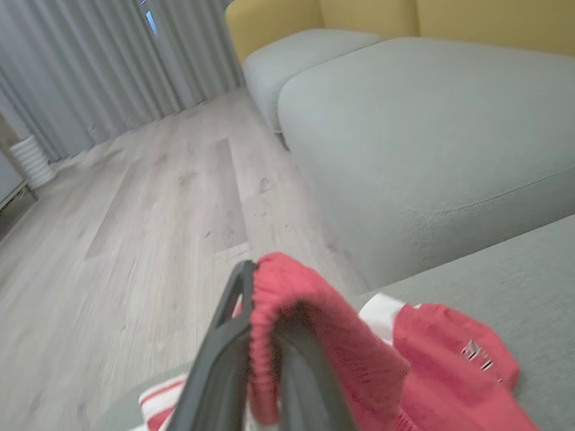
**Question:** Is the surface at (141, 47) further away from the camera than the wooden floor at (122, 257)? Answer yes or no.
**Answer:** Yes

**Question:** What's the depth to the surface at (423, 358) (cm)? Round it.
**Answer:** 24 centimetres

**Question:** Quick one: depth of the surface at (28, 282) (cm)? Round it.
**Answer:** 142 centimetres

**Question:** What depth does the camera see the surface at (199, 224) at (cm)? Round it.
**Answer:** 139 centimetres

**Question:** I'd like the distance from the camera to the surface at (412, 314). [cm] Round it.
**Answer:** 27 centimetres

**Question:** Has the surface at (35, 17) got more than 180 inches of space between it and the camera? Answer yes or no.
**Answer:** No

